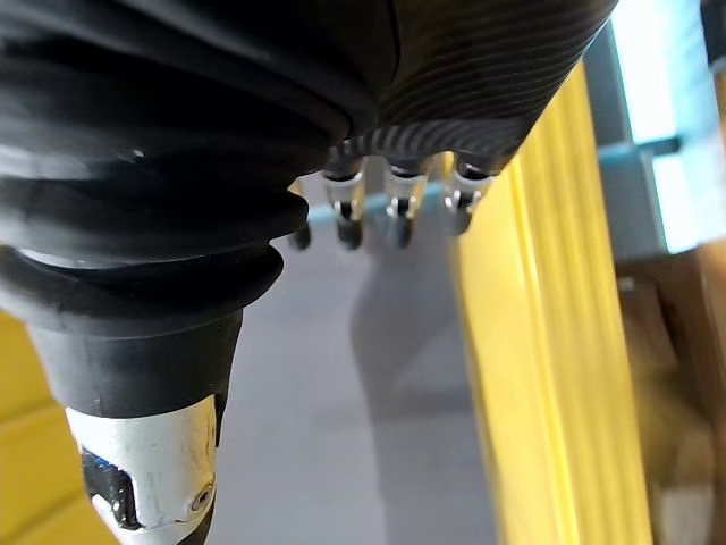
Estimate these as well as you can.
Depth comparison of the spot at pixel <533, 186> and the spot at pixel <693, 316>: the farther is the spot at pixel <693, 316>.
Depth comparison of the spot at pixel <550, 324> and the spot at pixel <673, 57>: the farther is the spot at pixel <673, 57>.
Depth comparison of the spot at pixel <601, 453> and the spot at pixel <34, 75>: the farther is the spot at pixel <601, 453>.
The distance separating the spot at pixel <565, 73> and the spot at pixel <34, 75> is roughly 3.9 inches.
